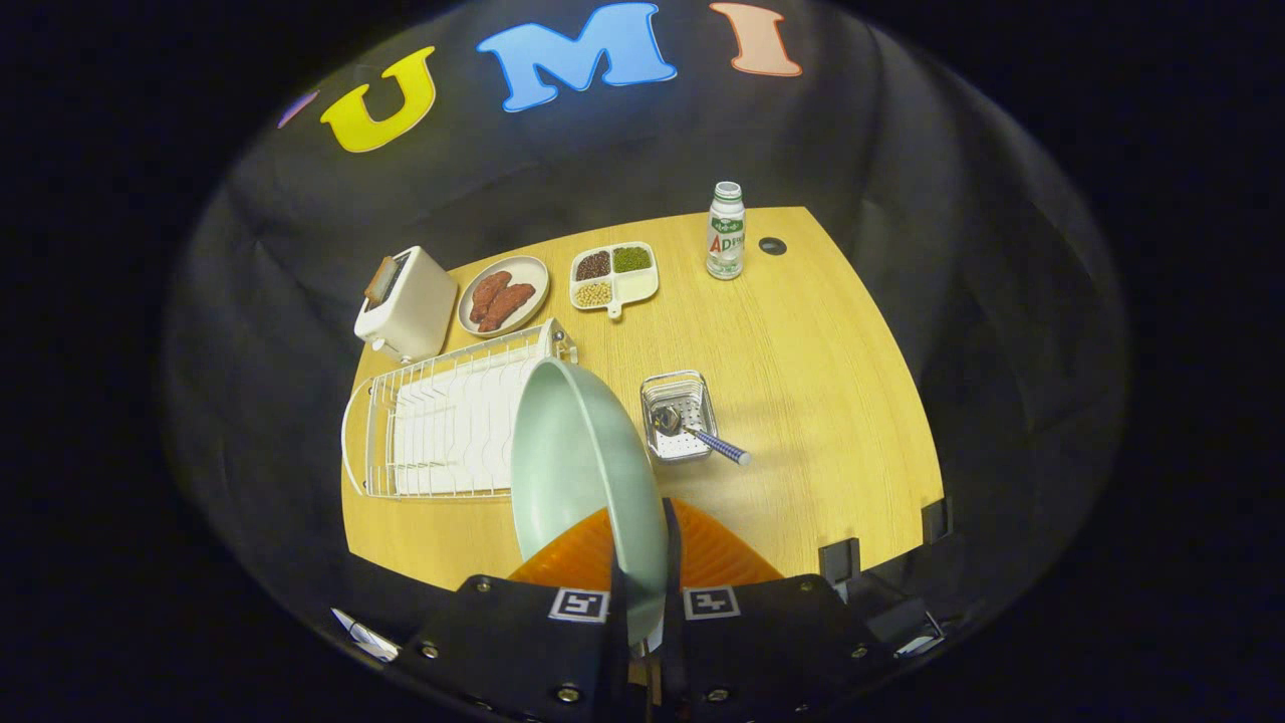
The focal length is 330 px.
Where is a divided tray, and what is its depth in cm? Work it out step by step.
Pixel: (611, 277)
Endpoints: (569, 290), (658, 274)
Span in pixels = sqrt((658 - 569)^2 + (290 - 274)^2) = 90 px
True span: about 15.4 cm
Depth = focal length * true span / span in pixels = 330 * 15.4 / 90 = 56.5 cm
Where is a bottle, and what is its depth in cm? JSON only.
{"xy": [727, 233], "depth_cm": 41.3}
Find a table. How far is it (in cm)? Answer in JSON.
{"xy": [823, 403], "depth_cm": 41.1}
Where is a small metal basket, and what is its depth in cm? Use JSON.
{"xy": [685, 406], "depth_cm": 39.7}
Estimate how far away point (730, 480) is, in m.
0.386
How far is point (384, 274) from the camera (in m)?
0.418
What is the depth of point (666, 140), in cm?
48.8
